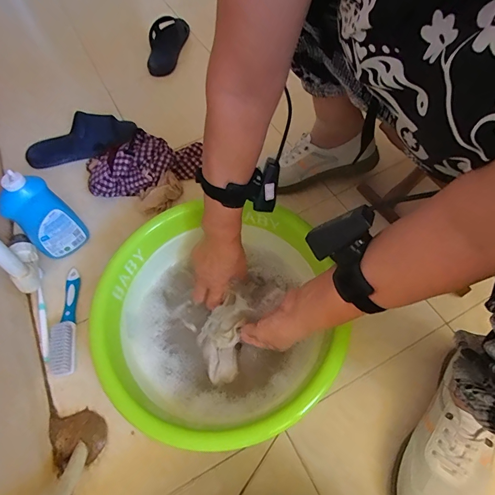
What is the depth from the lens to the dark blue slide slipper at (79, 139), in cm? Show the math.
Edge pixels: (31, 167), (125, 120)
Real size across the line of sight ≈ 24.2 cm
Apparent size = √((125 - 31)² + (167 - 120)²) = 105 px
Focal length ≈ 350 px
Depth = focal length · real size / apparent size = 350 · 24.2 / 105 = 80.7 cm
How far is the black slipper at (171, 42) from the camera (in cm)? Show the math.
Edge pixels: (177, 17), (152, 76)
Real size across the line of sight ≈ 17.6 cm
Apparent size = √((177 - 152)² + (76 - 17)²) = 64 px
Depth = focal length · real size / apparent size = 350 · 17.6 / 64 = 96.3 cm
